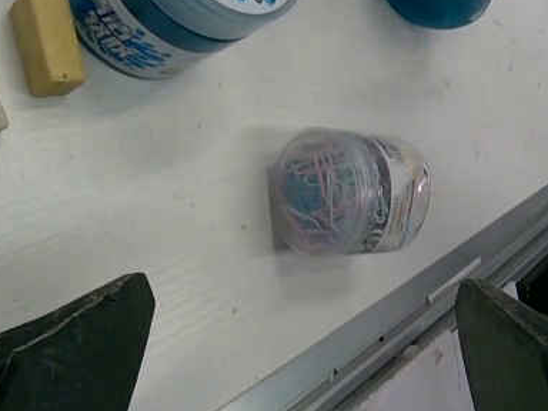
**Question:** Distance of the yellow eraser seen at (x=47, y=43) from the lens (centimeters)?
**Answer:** About 19.4 cm.

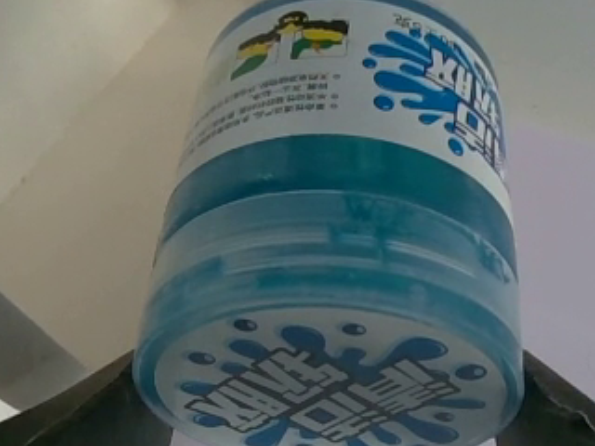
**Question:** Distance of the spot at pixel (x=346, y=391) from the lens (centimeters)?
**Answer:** About 11.0 cm.

